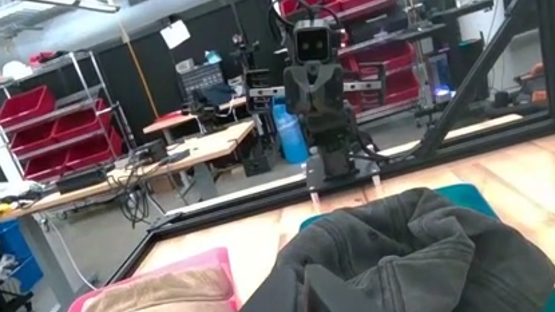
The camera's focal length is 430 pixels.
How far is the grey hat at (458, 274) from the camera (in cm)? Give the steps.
Physical size: about 15.6 cm
Endpoints: (315, 220), (541, 306)
Apparent size = sqrt((541 - 315)^2 + (306 - 220)^2) = 242 px
Depth = focal length * physical size / apparent size = 430 * 15.6 / 242 = 27.7 cm
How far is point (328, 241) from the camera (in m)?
0.32
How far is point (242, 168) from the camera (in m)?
3.27
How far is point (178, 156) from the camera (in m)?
2.27
